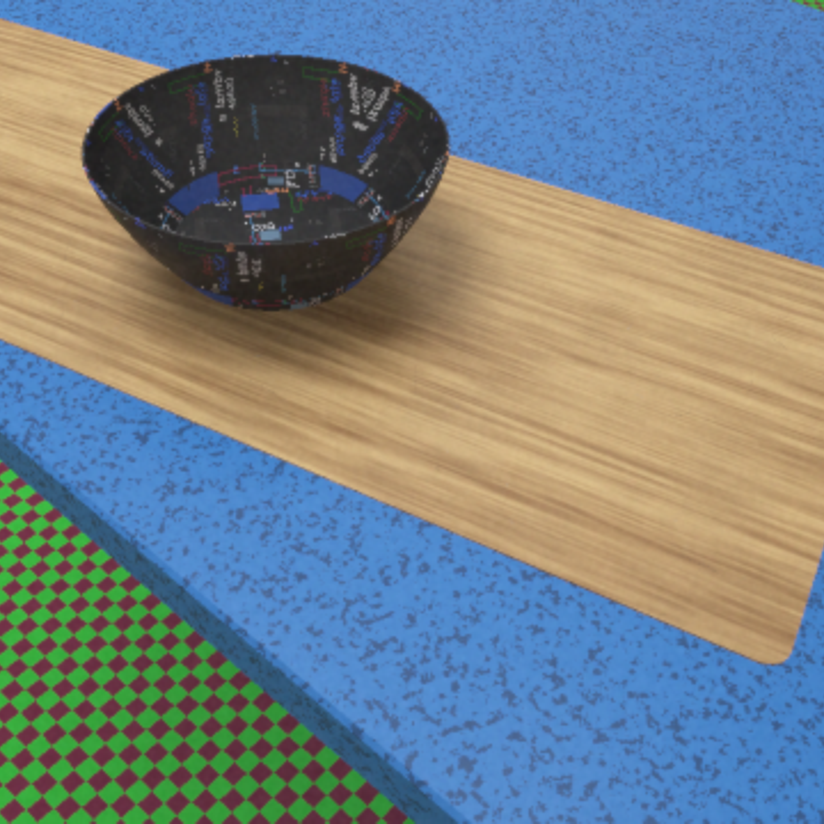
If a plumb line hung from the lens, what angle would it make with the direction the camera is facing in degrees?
approx. 45 degrees
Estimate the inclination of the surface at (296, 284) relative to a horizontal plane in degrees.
approx. 59 degrees
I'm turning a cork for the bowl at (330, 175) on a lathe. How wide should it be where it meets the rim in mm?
approx. 161mm
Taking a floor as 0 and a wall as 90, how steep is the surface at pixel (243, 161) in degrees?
approx. 56 degrees
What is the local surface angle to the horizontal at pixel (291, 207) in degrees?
approx. 0 degrees
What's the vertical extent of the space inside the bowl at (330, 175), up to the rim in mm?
approx. 56mm
